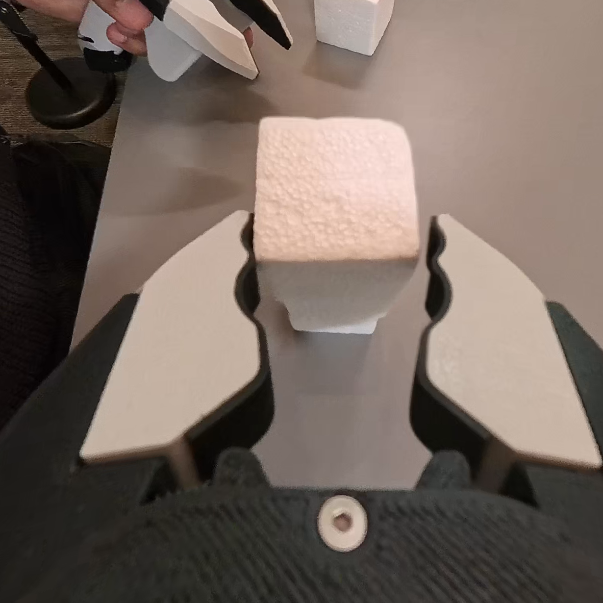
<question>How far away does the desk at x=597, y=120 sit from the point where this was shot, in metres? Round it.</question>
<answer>0.27 m.</answer>
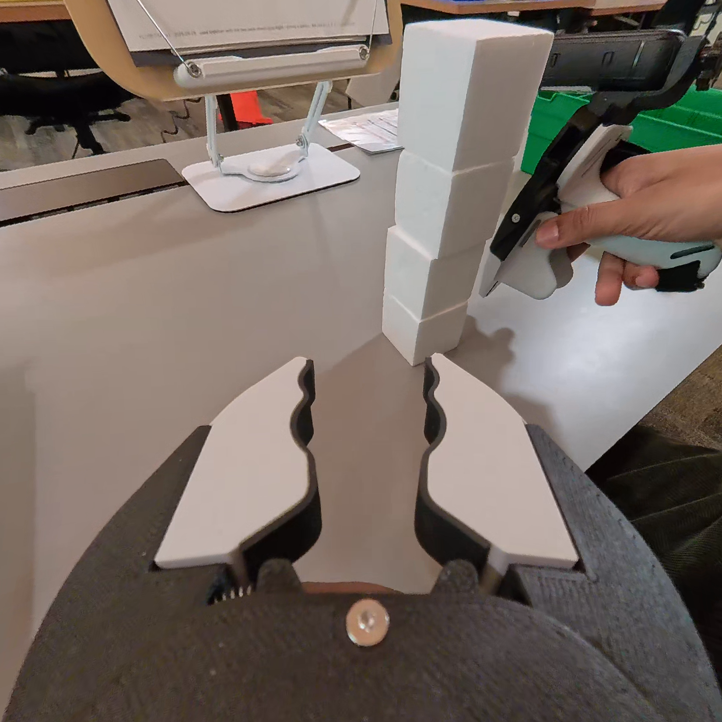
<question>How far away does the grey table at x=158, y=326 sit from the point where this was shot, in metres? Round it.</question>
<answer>0.33 m.</answer>
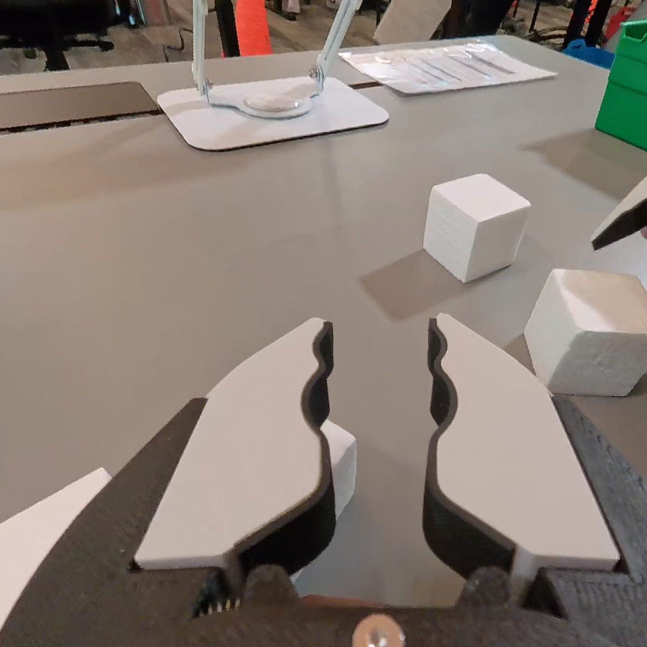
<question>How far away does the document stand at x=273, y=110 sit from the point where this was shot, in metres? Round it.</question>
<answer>0.49 m.</answer>
